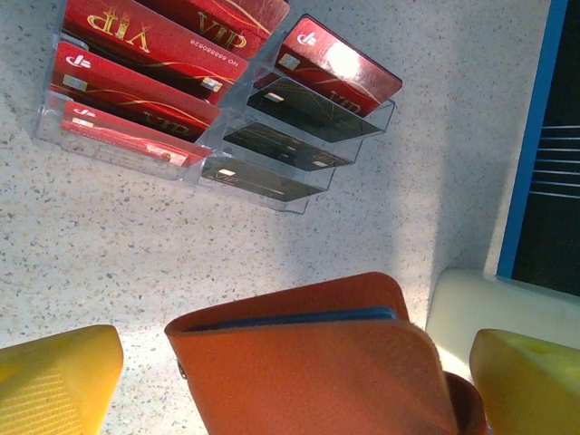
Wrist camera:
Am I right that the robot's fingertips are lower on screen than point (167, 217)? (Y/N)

Y

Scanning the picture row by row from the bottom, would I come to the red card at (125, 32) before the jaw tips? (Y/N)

N

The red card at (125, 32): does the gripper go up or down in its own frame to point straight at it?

up

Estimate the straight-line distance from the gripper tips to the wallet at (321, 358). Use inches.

0.3

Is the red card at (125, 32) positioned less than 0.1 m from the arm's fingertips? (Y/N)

N

